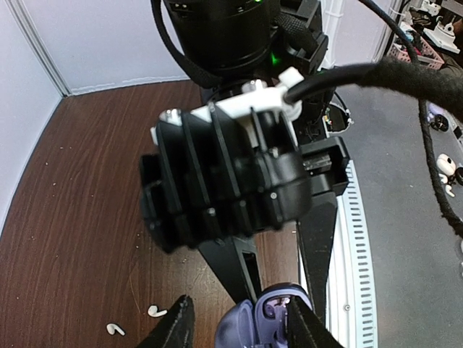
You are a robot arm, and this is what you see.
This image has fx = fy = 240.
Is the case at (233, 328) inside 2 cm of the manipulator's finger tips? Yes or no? yes
